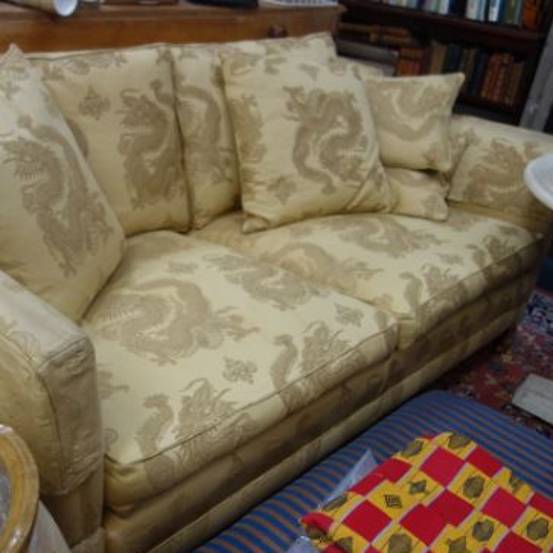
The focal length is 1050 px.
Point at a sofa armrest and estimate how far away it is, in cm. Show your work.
Position in the image: (498, 171)
Opposite edges: (462, 116), (547, 235)
Apparent span = sqrt((547 - 462)^2 + (235 - 116)^2) = 146 px
True span ≈ 42.4 cm
Distance = focal length * true span / apparent span = 1050 * 42.4 / 146 = 304.9 cm
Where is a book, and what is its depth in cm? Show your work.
Position in the image: (501, 78)
Opposite edges: (497, 101), (508, 52)
Apparent span = sqrt((508 - 497)^2 + (101 - 52)^2) = 50 px
True span ≈ 19.7 cm
Distance = focal length * true span / apparent span = 1050 * 19.7 / 50 = 413.7 cm
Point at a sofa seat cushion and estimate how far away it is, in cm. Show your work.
Position in the image: (392, 258)
Opposite edges: (194, 233), (532, 264)
Apparent span = sqrt((532 - 194)^2 + (264 - 233)^2) = 339 px
True span ≈ 87.9 cm
Distance = focal length * true span / apparent span = 1050 * 87.9 / 339 = 272.3 cm
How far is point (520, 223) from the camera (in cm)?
301.1
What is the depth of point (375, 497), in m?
2.05
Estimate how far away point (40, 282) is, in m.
2.20
